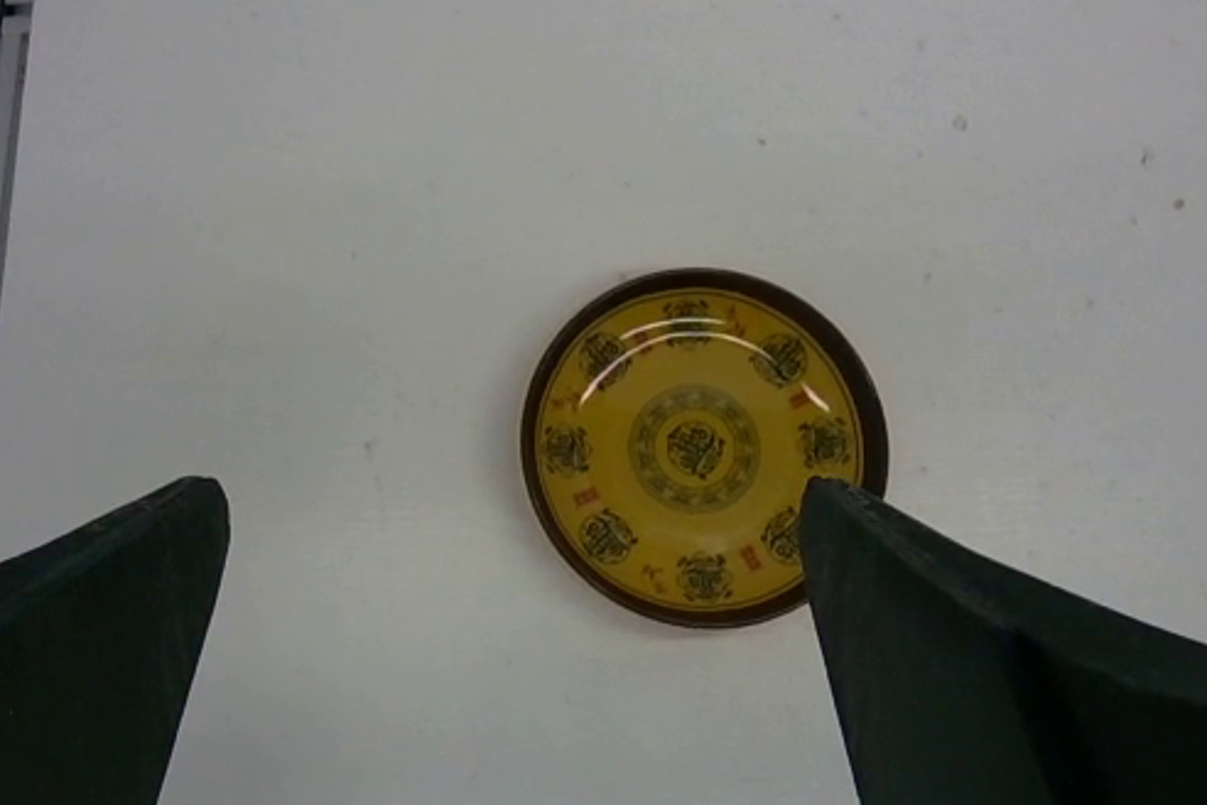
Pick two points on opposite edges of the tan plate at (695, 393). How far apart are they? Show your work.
Actual span ≈ 15.1 cm
Edge pixels: (594, 586), (801, 303)
Apparent span = √((801 - 594)² + (586 - 303)²) = 351 px
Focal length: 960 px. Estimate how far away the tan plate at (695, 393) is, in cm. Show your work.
Distance from the camera = focal length · actual span / apparent span = 960 · 15.1 / 351 = 41.3 cm
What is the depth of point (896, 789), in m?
0.11
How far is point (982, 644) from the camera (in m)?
0.09
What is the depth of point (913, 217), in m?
0.45
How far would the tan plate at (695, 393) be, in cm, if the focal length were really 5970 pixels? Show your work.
Distance from the camera = focal length · actual span / apparent span = 5970 · 15.1 / 351 = 256.8 cm
